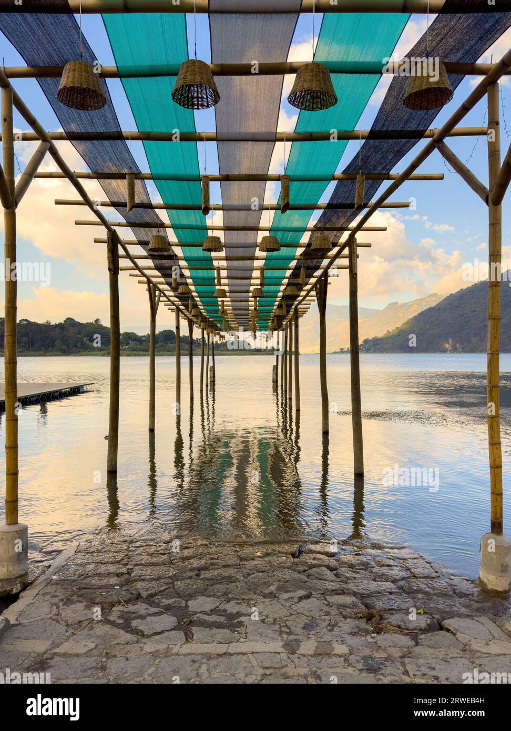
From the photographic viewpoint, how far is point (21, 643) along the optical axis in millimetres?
3988

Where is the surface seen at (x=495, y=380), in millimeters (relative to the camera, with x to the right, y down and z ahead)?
(2522, 157, 5160)

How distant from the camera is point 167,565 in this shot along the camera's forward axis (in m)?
5.93

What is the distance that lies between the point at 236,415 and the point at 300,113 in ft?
59.9

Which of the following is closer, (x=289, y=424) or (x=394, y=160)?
(x=394, y=160)

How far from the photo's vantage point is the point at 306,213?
9.58 metres

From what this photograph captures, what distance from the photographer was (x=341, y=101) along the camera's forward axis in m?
6.13

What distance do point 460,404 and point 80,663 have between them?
28.2 metres

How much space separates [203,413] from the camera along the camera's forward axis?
2391 cm

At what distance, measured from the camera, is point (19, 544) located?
5.46 m

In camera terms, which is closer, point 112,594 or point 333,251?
point 112,594

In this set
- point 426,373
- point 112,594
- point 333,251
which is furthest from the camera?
point 426,373

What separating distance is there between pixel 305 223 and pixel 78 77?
20.8 ft

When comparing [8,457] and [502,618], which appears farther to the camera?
[8,457]

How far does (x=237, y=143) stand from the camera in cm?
702

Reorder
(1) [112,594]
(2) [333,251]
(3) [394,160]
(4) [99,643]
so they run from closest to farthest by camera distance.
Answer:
(4) [99,643], (1) [112,594], (3) [394,160], (2) [333,251]

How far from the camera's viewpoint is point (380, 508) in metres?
8.90

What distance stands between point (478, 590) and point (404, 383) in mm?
45606

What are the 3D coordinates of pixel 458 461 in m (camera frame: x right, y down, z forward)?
(5.41, 2.56, 13.08)

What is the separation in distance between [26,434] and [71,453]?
177 inches

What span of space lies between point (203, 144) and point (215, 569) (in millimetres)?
5836

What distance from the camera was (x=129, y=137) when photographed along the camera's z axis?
6473 mm

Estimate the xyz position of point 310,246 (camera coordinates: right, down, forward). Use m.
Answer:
(1.25, -2.71, 11.20)
